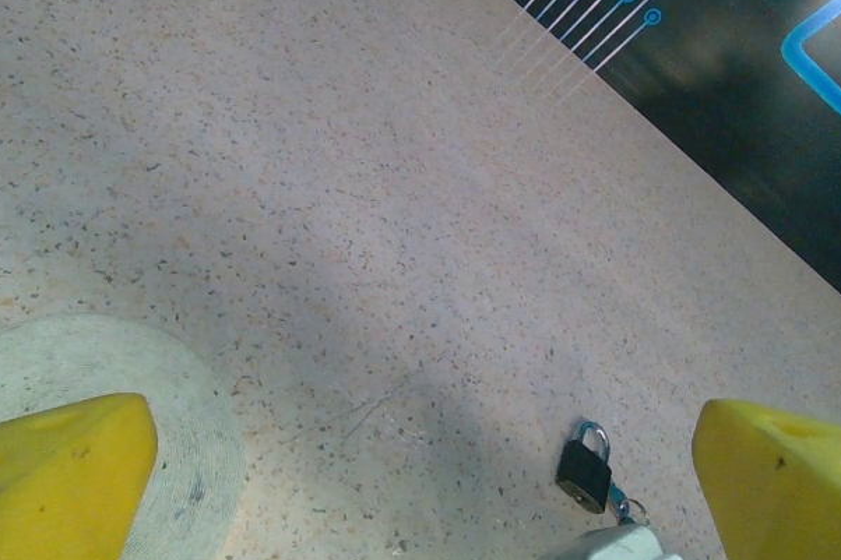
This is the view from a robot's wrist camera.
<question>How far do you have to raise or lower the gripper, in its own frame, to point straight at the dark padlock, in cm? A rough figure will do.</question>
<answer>down by 20 cm</answer>
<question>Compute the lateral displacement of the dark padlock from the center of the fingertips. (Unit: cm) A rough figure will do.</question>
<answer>right by 9 cm</answer>
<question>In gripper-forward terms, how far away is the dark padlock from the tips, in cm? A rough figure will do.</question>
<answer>15 cm</answer>
